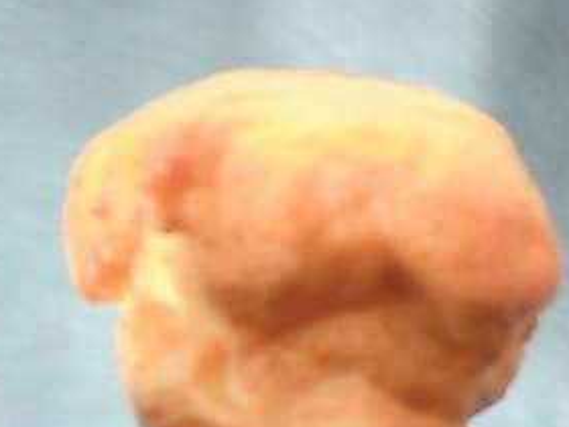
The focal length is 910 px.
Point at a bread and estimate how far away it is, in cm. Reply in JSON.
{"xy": [326, 249], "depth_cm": 7.6}
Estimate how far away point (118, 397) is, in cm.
25.4
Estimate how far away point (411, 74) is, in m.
0.227
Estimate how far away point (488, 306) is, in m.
0.077
